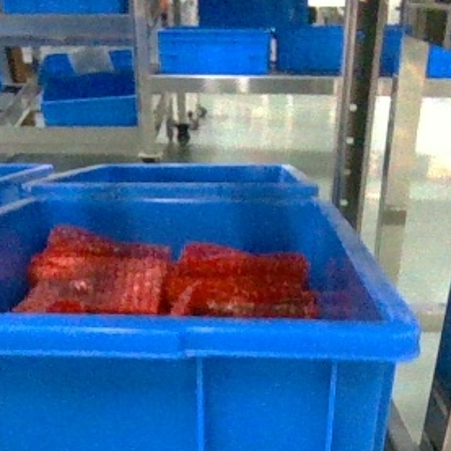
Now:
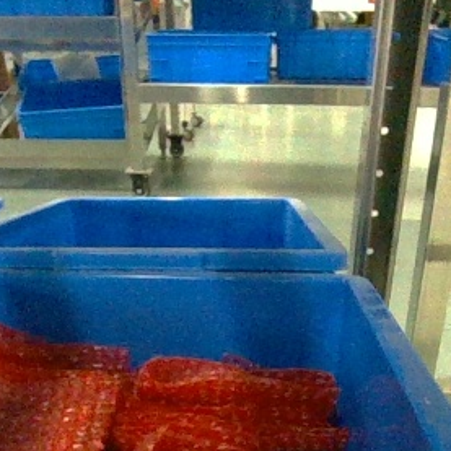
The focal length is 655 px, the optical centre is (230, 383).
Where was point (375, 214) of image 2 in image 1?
[346, 170]
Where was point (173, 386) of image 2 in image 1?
[203, 260]
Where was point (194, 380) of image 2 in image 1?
[216, 257]
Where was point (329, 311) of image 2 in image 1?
[305, 224]
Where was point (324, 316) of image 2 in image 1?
[302, 227]
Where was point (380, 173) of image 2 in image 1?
[349, 139]
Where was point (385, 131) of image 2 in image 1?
[352, 106]
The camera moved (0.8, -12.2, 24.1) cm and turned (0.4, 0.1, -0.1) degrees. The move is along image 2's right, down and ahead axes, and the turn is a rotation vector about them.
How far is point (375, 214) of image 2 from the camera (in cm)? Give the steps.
Same point in image 1: (346, 170)
Lens distortion: small
Corrected for the turn = (346, 170) rotated by (-0.4, -0.1, 0.1) degrees = (345, 175)
Parallax in y = 175 - 214 = -39 px
Pixels from centre = 175 - 383 = -208 px
Depth = (focal length × move down - pixels from centre × move ahead) / parallax = (655 × (-12.2) - (-208) × 24.1) / (-39) = (-7991 - (-5012.8)) / (-39) = -2978.2 / (-39) = 76.4 cm
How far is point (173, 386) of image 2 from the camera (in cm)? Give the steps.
Same point in image 1: (203, 260)
Lens distortion: small
Corrected for the turn = (203, 260) rotated by (-0.4, -0.1, 0.1) degrees = (202, 265)
Parallax in y = 265 - 386 = -121 px
Pixels from centre = 265 - 383 = -118 px
Depth = (focal length × move down - pixels from centre × move ahead) / parallax = (655 × (-12.2) - (-118) × 24.1) / (-121) = (-7991 - (-2843.8)) / (-121) = -5147.2 / (-121) = 42.5 cm
